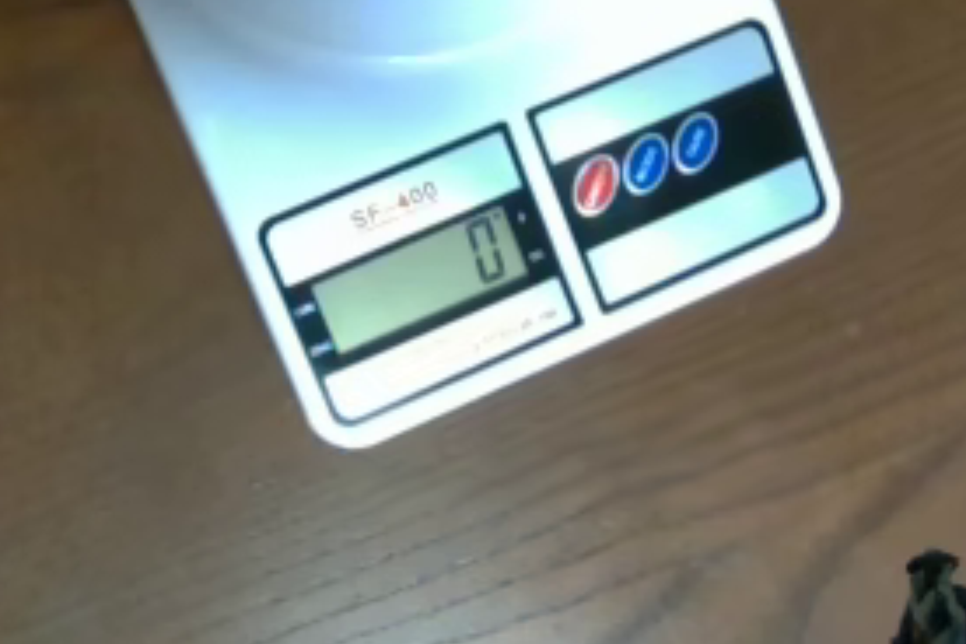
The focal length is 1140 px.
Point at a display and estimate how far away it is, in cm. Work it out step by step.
Position in the image: (449, 264)
Edges: (327, 319), (511, 241)
Size in the image = sqrt((511 - 327)^2 + (319 - 241)^2) = 200 px
Physical size: about 5.0 cm
Distance = focal length * physical size / size in the image = 1140 * 5.0 / 200 = 28.5 cm
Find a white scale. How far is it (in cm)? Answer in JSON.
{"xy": [512, 152], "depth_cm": 28.7}
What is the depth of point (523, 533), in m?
0.301
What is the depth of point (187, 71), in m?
0.276
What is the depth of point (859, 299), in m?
0.315
